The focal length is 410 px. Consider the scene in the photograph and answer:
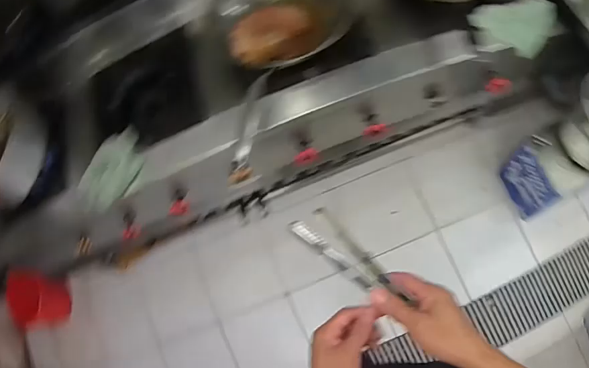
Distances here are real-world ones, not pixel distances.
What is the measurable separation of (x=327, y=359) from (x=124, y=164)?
67.1 cm

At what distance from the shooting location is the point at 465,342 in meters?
0.373

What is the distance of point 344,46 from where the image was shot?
84.2 centimetres

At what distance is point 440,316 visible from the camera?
15.57 inches

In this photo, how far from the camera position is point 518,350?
1244 millimetres

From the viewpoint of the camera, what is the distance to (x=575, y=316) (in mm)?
1198

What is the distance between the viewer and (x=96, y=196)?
89.7 cm

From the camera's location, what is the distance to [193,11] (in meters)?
0.973

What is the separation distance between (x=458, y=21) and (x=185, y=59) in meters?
0.650

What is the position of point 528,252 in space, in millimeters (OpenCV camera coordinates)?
(862, 264, 1346)

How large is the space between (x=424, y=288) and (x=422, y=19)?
25.84 inches

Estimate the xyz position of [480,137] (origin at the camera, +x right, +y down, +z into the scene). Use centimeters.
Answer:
(68.3, -17.7, 140.7)

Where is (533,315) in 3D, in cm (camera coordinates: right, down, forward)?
(83.8, 49.5, 125.5)

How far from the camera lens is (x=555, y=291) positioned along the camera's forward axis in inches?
49.87

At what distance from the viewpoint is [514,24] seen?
0.815m
